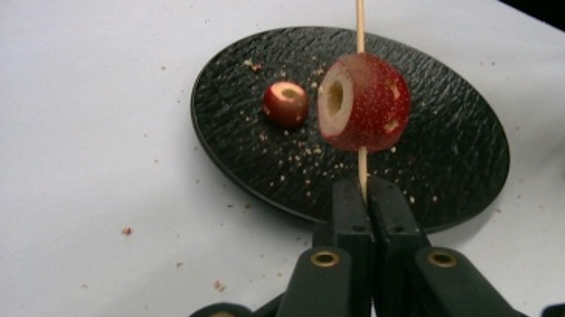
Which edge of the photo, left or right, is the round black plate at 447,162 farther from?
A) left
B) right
A) left
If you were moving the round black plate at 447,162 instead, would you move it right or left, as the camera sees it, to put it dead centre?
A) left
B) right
A) left
